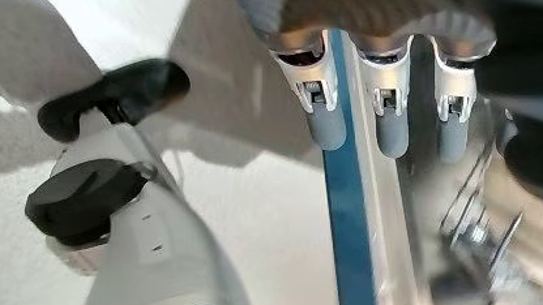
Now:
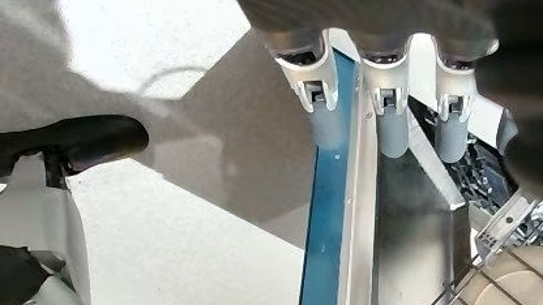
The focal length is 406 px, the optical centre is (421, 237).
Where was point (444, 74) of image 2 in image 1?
on the gripper
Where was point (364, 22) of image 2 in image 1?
on the gripper
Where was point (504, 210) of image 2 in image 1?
hidden
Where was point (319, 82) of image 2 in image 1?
on the gripper
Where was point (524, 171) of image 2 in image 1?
on the gripper
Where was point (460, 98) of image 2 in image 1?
on the gripper
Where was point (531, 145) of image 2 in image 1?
on the gripper
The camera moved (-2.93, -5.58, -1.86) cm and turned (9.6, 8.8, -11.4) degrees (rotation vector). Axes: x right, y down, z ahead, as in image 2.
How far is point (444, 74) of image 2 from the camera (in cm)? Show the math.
Same point in image 1: it moves with the camera, so can't triangulate
Depth: about 14.2 cm
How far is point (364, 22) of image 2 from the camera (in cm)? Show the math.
Same point in image 1: it moves with the camera, so can't triangulate
Depth: about 8.1 cm
